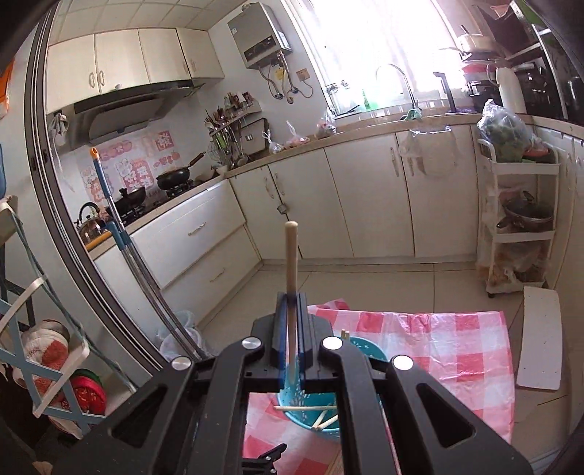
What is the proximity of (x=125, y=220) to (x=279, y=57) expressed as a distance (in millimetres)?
1498

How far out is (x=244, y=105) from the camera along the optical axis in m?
1.531

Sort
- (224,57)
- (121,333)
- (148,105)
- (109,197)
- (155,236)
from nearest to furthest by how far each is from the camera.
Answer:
(121,333) → (109,197) → (155,236) → (148,105) → (224,57)

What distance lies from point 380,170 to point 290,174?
0.498 m

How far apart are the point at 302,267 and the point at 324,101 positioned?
1.200 metres

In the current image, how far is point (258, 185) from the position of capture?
4.449ft

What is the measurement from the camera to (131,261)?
51.1 cm

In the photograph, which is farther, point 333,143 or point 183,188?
point 183,188

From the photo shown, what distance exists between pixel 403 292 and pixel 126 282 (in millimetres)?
1400

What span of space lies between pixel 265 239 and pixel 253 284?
332mm

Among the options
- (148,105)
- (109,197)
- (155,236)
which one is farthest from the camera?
(148,105)

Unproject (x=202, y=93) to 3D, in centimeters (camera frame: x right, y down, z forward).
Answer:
(-86.2, -144.5, 166.9)

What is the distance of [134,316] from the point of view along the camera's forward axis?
897mm

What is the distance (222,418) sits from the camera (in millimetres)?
46

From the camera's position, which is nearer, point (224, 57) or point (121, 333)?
point (121, 333)

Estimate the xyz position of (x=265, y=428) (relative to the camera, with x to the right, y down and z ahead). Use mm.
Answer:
(-47, 327, 299)

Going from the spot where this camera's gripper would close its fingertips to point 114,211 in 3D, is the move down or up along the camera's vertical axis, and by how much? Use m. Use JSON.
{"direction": "up", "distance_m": 0.125}

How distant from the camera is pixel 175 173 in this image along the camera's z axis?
4.408ft

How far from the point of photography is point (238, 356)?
0.241 ft

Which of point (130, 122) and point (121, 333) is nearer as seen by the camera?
point (121, 333)

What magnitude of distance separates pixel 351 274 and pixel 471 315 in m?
0.969

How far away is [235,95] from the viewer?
153.4cm

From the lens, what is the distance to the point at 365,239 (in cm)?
121.4

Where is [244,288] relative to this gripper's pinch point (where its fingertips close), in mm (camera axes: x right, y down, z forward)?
(-341, 276, 1443)

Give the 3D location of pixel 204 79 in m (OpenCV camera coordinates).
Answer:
(-0.720, -1.353, 1.368)

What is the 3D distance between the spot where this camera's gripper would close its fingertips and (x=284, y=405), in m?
0.171

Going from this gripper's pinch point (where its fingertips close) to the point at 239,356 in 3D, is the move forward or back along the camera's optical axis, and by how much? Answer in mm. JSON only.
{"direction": "back", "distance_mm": 56}
